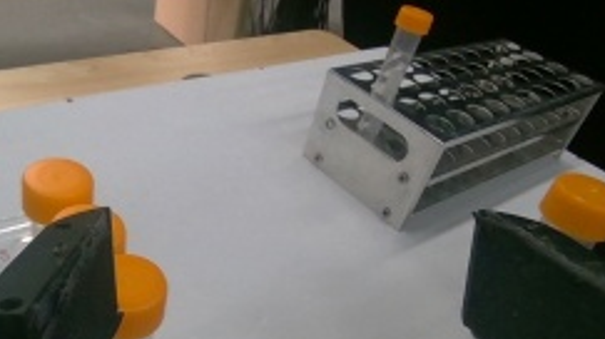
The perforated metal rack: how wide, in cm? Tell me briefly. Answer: 11.0 centimetres
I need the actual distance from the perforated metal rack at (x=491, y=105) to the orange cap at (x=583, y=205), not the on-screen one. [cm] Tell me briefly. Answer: The distance is about 25.2 centimetres.
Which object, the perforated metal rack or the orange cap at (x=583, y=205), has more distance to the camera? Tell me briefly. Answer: It's the perforated metal rack.
